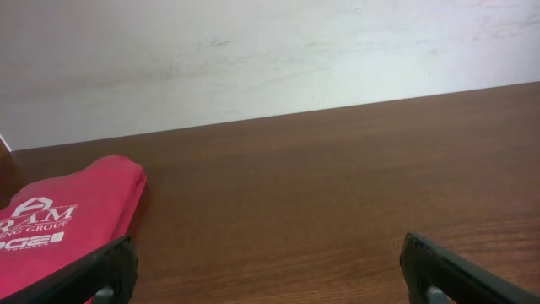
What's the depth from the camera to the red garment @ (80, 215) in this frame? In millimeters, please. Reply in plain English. About 331mm from the camera.
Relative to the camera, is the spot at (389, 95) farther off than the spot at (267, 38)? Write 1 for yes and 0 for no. 1
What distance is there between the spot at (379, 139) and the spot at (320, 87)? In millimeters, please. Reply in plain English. About 189mm apart.
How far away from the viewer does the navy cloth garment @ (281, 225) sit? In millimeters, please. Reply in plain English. I can't find the navy cloth garment in this picture.
